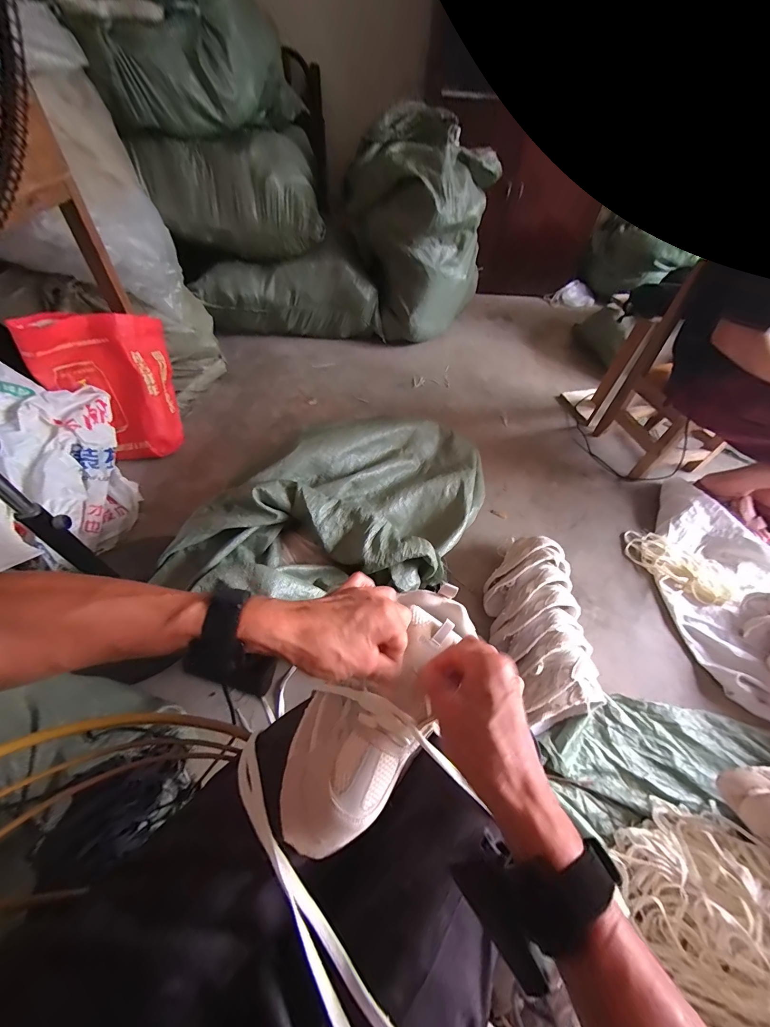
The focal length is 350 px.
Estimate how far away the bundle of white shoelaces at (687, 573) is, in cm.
100.6
